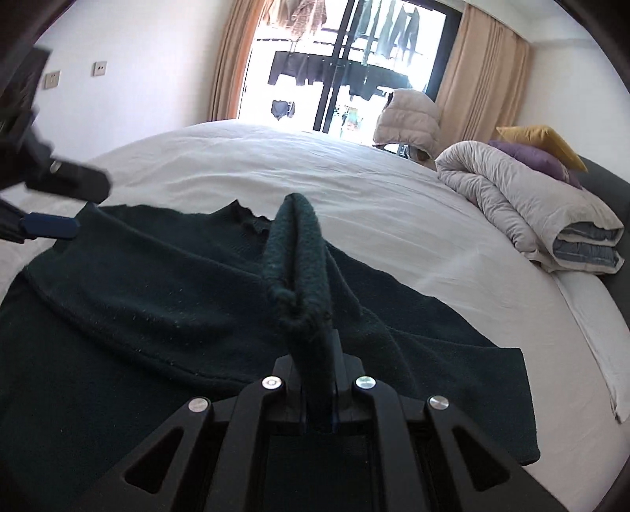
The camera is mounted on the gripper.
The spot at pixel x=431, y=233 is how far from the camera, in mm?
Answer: About 458mm.
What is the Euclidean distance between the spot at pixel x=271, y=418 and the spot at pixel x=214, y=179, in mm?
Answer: Roughly 444mm in a straight line.
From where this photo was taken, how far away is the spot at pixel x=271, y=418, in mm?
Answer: Looks like 66mm.
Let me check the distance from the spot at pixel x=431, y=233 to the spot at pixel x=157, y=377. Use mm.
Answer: Looks like 504mm.
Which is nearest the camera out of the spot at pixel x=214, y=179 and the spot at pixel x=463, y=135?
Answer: Closer: the spot at pixel x=214, y=179
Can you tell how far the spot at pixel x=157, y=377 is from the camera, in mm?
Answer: The depth is 123mm.
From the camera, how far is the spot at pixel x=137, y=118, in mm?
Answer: 1076mm from the camera.
